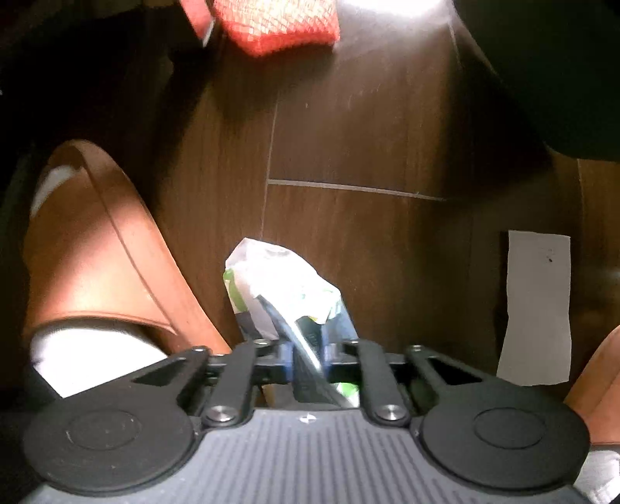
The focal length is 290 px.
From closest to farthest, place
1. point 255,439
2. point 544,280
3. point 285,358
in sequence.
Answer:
point 255,439, point 285,358, point 544,280

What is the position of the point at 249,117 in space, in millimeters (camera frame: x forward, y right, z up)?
(183, -40, 98)

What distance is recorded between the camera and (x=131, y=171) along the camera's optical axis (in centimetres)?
18.5

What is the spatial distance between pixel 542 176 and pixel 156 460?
0.284 metres

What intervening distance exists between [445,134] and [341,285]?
0.133 meters

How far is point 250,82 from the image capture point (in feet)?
0.596

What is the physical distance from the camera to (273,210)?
184mm

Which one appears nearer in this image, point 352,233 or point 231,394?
point 231,394

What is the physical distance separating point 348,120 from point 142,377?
0.614 ft

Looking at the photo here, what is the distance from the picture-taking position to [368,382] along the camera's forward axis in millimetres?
74

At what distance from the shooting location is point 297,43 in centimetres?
17.3

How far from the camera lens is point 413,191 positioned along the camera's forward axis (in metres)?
0.182

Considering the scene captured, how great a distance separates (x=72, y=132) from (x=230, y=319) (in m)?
0.230

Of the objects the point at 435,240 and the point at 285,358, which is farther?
the point at 435,240

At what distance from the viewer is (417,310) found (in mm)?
184

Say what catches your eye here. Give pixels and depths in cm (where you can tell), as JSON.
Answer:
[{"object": "wooden floor", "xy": [368, 132], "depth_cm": 18.2}, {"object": "crumpled white-and-green wrapper", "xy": [279, 283]}]

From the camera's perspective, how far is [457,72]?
177 mm

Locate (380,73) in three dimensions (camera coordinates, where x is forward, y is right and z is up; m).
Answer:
(0.180, 0.055, 0.139)
